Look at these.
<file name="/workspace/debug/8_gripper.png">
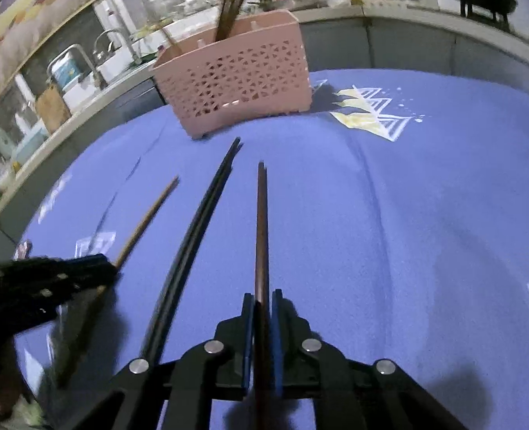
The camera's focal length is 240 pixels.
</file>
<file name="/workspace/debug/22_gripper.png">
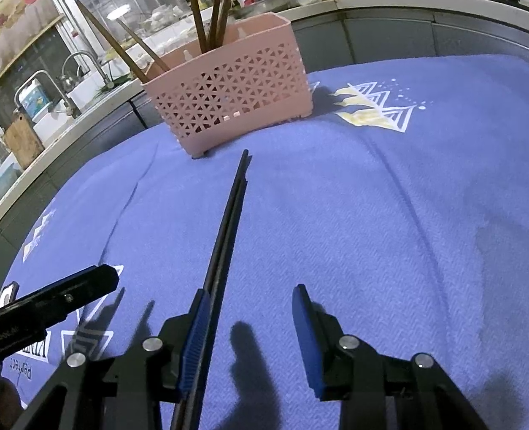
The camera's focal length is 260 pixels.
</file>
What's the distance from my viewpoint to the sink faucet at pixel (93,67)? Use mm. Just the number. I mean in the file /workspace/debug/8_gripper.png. 736
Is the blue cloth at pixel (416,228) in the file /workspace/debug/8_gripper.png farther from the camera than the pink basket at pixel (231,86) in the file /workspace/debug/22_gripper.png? No.
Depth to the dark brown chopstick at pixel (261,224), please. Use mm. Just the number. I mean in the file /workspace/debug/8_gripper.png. 157
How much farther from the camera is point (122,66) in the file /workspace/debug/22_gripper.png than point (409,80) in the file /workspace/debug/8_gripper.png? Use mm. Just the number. 653
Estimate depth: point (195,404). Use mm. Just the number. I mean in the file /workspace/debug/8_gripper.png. 46
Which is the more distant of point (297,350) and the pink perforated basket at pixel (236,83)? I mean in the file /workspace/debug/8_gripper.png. pink perforated basket at pixel (236,83)
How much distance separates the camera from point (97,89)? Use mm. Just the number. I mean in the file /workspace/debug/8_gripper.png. 874
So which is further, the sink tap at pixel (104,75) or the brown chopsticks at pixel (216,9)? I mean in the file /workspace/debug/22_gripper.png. sink tap
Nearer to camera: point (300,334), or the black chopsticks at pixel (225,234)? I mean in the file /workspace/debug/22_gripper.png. point (300,334)
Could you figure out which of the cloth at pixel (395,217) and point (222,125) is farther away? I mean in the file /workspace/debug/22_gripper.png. point (222,125)
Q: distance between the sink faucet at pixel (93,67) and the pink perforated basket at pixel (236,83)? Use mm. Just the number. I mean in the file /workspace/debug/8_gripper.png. 1064
